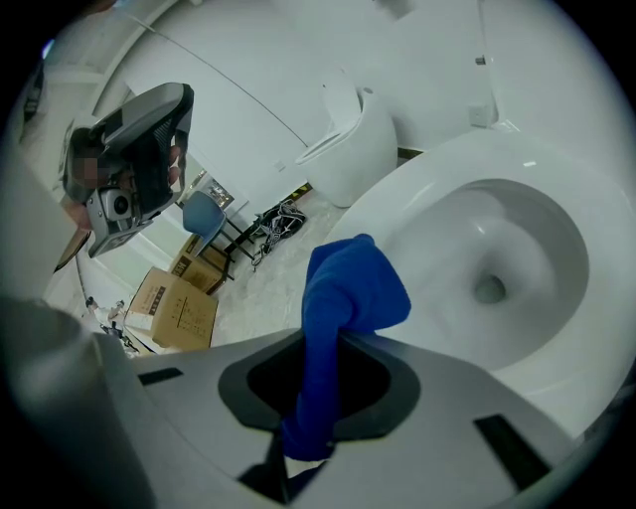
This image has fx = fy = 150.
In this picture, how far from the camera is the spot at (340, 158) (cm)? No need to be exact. 70
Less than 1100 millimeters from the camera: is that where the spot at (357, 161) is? yes
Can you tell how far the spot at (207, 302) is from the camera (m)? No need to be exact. 1.16
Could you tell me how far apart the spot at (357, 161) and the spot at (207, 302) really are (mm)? 1627
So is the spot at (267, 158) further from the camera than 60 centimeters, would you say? yes
